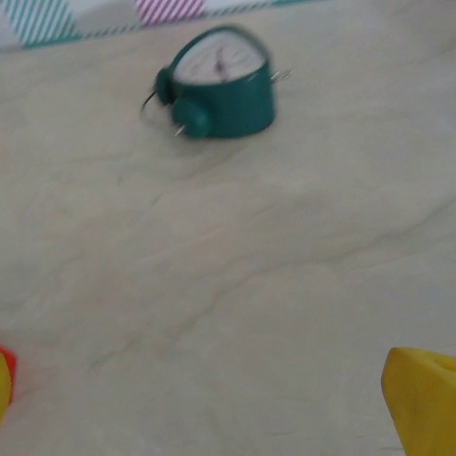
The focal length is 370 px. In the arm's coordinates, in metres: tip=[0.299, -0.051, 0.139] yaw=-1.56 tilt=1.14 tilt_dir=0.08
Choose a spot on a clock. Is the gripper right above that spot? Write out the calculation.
Clock: pixel (214, 87)
Where the gripper would land: (226, 449)
Error right in the picture ~ 0.008 m (measured in the arm's xy plane; from this camera angle, the point appears left of the landing spot)
Error up in the picture ~ 0.224 m
Picture right, in the arm's axes = (cos(yaw), sin(yaw)) = (cos(-1.56), sin(-1.56)) = (0.011, -1.000)
Picture up, in the arm's axes = (-sin(yaw), cos(yaw)) = (1.000, 0.011)
Move = error right * picture right + error up * picture up = 0.008 * (0.011, -1.000) + 0.224 * (1.000, 0.011) = (0.224, -0.006) m
New position = tip + move = (0.299, -0.051) + (0.224, -0.006) = (0.523, -0.057) m
Distance to move = sqrt(0.224**2 + (-0.006)**2) = 0.224 m
Lined up (within 0.02 m)? 0.224 >= 0.02, so no
